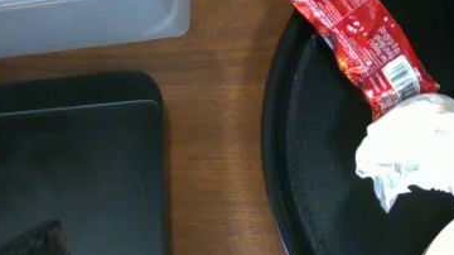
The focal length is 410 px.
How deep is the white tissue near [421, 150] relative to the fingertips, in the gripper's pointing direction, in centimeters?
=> Close to 13.7 cm.
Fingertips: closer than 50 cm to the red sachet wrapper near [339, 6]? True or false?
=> true
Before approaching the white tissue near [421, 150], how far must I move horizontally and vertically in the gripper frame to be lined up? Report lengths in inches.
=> It's 3.6 in right and 2.6 in down.
